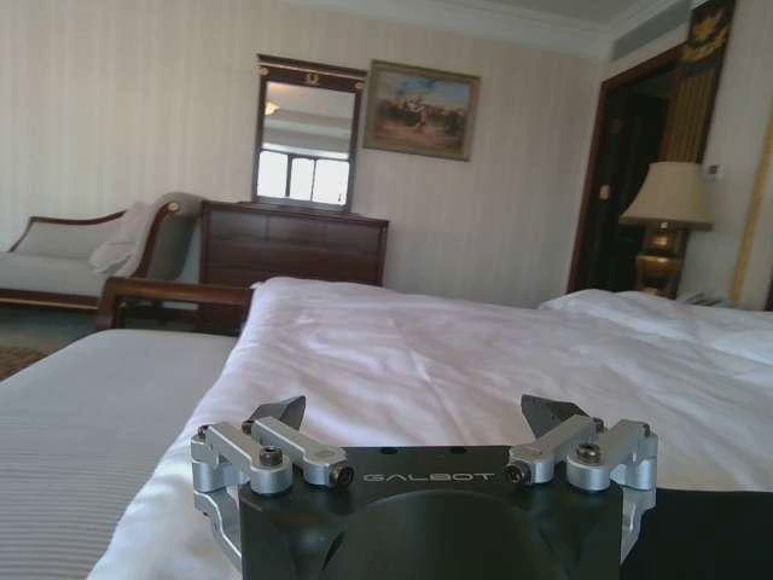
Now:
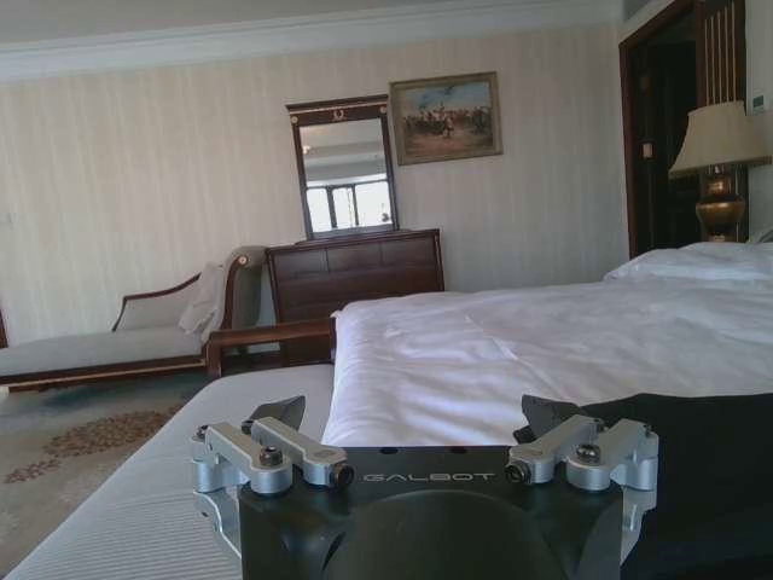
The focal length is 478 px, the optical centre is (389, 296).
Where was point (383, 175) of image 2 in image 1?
[346, 155]
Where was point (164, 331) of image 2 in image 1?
[69, 264]
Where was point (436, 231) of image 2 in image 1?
[386, 223]
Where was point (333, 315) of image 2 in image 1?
[254, 287]
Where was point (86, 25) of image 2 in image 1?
out of view
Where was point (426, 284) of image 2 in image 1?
[364, 274]
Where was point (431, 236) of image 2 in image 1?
[379, 226]
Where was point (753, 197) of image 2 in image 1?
[688, 259]
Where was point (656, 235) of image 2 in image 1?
[595, 274]
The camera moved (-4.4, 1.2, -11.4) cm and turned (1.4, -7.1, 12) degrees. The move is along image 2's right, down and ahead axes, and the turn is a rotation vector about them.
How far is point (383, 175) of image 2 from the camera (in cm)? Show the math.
Same point in image 1: (346, 155)
Lens distortion: small
Corrected for the turn = (346, 155) rotated by (-1.4, 7.1, -12) degrees = (378, 174)
Parallax in x = 378 - 383 = -5 px, too small to triangulate
Estimated depth ≈ 355.0 cm
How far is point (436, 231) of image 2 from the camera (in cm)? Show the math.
Same point in image 1: (386, 223)
Lens distortion: small
Corrected for the turn = (386, 223) rotated by (-1.4, 7.1, -12) degrees = (431, 231)
Parallax in x = 431 - 436 = -5 px, too small to triangulate
Estimated depth ≈ 318.4 cm
